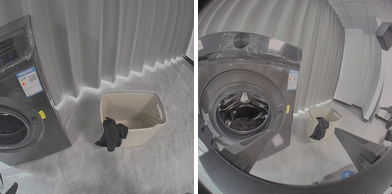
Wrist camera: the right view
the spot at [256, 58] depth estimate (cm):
20.7
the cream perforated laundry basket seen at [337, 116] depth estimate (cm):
69.3
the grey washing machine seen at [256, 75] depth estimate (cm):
23.8
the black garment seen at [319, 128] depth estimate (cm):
49.9
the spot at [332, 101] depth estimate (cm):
212.7
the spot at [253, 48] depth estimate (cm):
18.4
